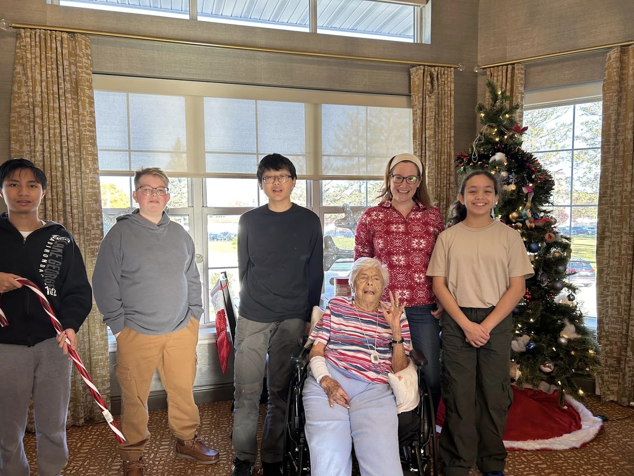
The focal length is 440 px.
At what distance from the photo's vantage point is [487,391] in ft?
7.48

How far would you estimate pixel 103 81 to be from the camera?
2.99m

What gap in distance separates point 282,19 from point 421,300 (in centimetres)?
242

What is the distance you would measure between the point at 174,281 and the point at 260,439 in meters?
1.18

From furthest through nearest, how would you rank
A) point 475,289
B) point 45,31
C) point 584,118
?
point 584,118
point 45,31
point 475,289

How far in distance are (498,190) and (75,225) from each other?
2.63m

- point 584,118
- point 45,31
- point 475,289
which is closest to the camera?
point 475,289

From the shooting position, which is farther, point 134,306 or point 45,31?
point 45,31

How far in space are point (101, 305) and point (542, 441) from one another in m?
2.67

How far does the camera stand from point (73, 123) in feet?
9.38

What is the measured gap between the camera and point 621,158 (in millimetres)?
3145

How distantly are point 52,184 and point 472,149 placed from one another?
2.83 metres

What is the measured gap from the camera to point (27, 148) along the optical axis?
2807mm

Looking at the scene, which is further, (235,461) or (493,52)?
(493,52)

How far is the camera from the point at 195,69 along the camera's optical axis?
3.14m

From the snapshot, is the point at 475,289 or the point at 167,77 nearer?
the point at 475,289

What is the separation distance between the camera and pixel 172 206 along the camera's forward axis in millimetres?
3318

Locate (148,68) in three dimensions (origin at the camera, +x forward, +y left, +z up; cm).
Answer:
(305, 117, 117)

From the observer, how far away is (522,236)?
294 cm

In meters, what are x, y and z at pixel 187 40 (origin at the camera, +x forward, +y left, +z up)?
(2.97, 0.87, 1.33)

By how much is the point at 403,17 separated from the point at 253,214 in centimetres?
246

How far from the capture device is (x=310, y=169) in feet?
11.4

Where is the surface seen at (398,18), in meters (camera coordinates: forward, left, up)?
(3.70, -0.68, 1.84)
